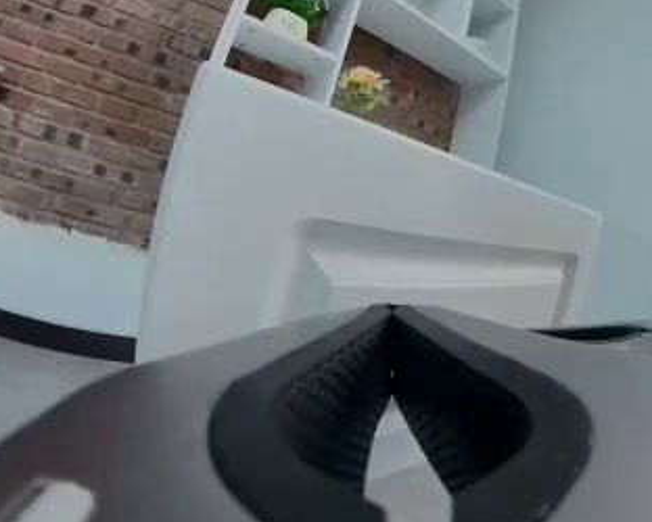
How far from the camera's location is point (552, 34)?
970mm

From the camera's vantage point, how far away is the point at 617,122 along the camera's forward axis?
0.807m

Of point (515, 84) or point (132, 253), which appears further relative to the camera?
point (515, 84)

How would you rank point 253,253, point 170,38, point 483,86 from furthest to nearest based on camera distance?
point 483,86 > point 170,38 > point 253,253

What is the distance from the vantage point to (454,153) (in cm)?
117.6

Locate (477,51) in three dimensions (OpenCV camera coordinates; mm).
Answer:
(515, -707, 834)

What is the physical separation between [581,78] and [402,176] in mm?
1457

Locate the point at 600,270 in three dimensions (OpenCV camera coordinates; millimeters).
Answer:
(994, 109, 936)

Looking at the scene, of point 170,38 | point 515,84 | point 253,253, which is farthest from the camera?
point 515,84

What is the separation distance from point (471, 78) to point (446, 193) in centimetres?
122.7

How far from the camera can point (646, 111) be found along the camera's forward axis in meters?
0.701

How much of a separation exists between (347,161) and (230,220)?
0.051 meters

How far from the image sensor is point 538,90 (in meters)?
1.083

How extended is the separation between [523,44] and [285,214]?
173.5 cm

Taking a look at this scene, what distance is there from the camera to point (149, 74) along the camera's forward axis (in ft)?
2.515

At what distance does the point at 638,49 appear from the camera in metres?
0.662

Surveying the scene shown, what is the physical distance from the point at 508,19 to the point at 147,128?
1394 millimetres

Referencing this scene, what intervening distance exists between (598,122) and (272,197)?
140.6 centimetres

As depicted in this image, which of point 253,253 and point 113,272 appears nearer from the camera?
point 253,253

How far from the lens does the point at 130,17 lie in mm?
678

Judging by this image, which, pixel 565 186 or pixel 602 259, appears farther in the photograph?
pixel 565 186

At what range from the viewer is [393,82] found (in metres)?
1.075

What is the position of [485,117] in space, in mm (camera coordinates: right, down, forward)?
(621, -535, 1033)
